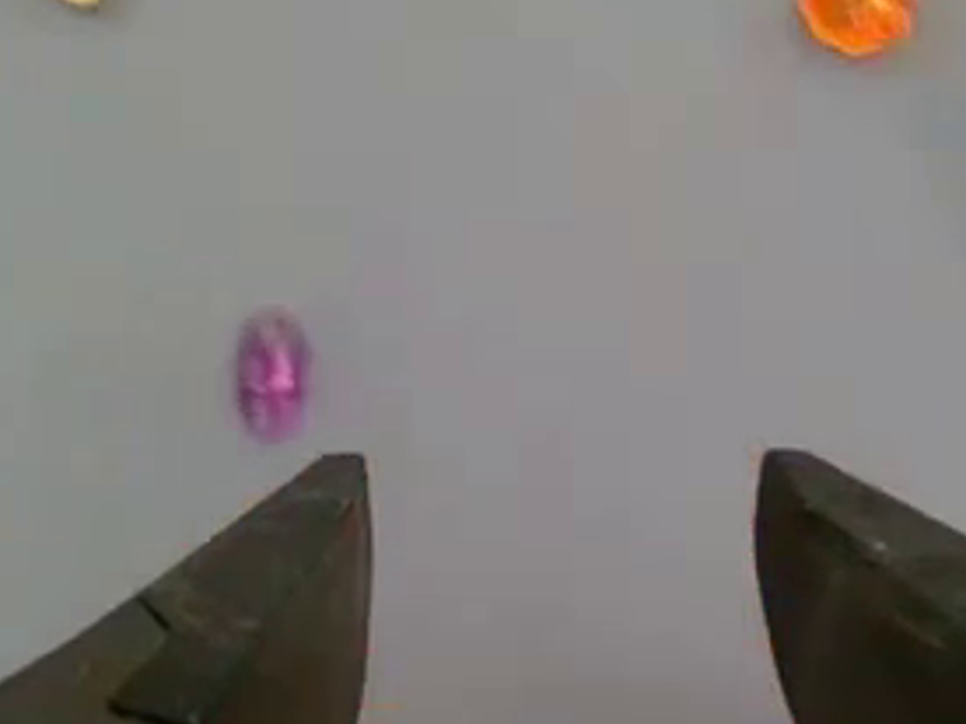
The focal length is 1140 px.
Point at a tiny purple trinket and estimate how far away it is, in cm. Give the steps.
Pixel: (271, 344)
Edges: (273, 313), (273, 438)
Apparent span = 438 − 313 = 125 px
Actual span ≈ 2.5 cm
Depth = focal length × actual span / apparent span = 1140 × 2.5 / 125 = 22.8 cm
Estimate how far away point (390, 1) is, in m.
0.249
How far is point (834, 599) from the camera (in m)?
0.089
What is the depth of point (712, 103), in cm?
24.7
